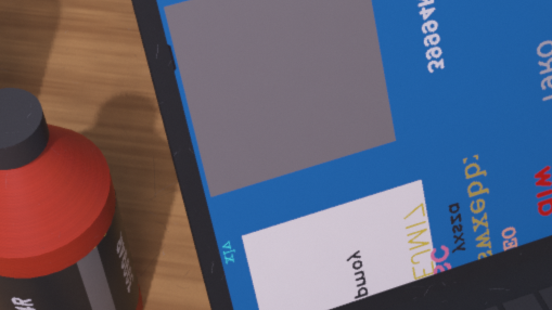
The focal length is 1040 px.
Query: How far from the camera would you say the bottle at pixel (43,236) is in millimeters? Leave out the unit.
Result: 405
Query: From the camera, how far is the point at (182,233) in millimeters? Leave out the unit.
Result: 534
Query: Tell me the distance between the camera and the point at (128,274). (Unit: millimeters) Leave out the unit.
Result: 470
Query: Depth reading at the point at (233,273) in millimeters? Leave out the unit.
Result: 462
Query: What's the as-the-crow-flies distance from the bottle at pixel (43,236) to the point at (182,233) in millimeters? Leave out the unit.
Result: 136
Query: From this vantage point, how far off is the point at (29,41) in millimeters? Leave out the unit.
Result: 623
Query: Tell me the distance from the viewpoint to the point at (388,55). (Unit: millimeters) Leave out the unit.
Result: 448
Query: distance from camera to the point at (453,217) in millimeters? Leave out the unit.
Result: 484
